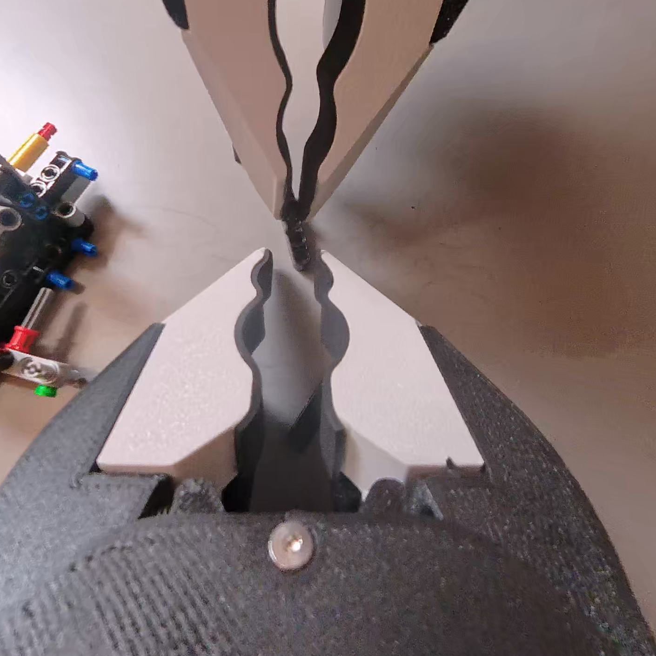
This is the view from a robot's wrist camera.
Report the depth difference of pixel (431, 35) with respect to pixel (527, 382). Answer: -7.6 centimeters.
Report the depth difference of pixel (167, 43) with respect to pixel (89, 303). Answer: 2.7 centimeters.
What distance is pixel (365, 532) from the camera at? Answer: 5.6 centimeters.
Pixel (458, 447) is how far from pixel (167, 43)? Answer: 22.0 centimeters.
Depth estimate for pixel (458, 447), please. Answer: 7.2 centimeters.
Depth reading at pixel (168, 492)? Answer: 6.4 centimeters.
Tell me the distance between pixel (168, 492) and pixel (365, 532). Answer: 3.3 centimeters.
